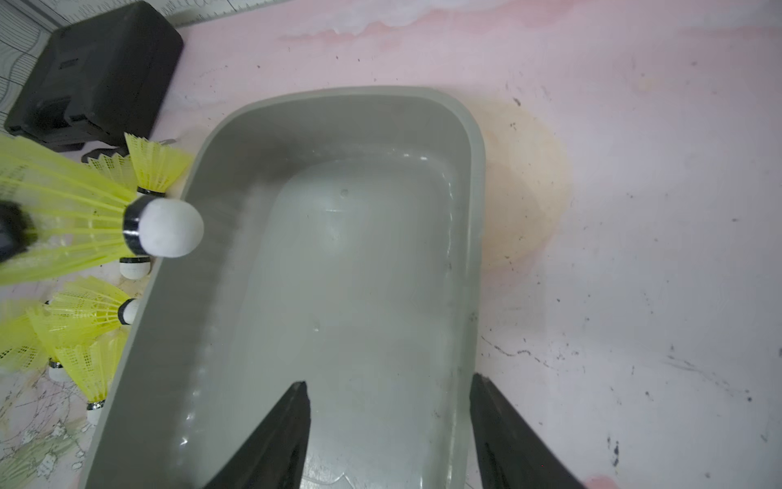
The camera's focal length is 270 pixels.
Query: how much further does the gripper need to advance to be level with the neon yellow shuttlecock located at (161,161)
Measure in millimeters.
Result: ~257 millimeters
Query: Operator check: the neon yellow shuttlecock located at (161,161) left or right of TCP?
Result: Left
